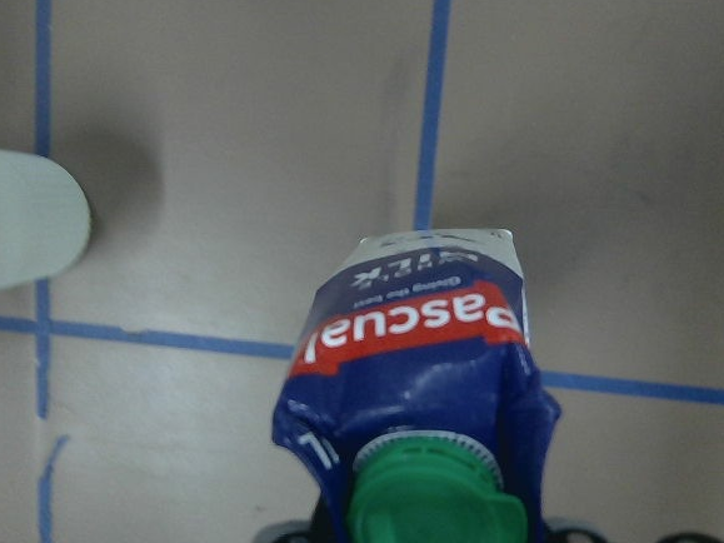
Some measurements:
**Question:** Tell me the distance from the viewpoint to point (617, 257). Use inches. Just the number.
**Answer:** 13.5

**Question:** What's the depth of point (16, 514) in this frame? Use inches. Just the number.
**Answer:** 16.2

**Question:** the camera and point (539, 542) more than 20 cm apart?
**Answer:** no

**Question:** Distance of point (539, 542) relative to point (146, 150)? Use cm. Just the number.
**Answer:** 33.2

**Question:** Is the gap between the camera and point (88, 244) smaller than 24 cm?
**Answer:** no

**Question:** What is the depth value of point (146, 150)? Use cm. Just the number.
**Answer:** 36.6

